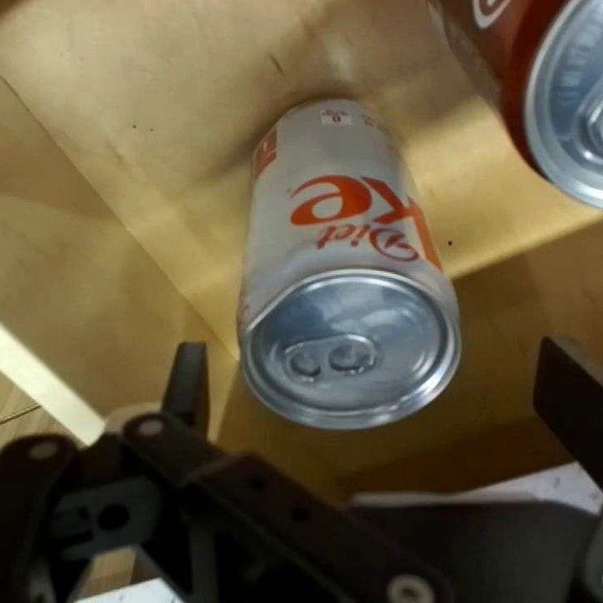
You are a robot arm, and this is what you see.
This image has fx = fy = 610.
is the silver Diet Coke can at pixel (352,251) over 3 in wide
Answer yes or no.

No

